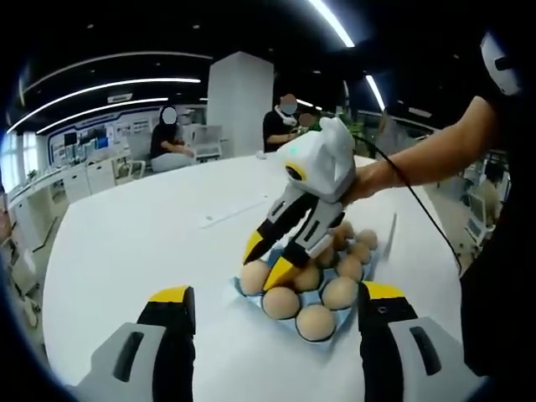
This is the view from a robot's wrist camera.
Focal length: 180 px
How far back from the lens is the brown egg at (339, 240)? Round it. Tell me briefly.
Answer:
About 27 cm from the camera.
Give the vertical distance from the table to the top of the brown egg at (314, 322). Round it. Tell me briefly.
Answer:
It reaches 5 cm.
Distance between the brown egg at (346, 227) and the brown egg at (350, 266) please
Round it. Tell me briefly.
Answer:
The distance is about 11 cm.
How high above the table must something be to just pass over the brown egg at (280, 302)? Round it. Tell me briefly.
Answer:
It reaches 5 cm.
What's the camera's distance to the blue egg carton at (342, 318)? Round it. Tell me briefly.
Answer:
The depth is 16 cm.
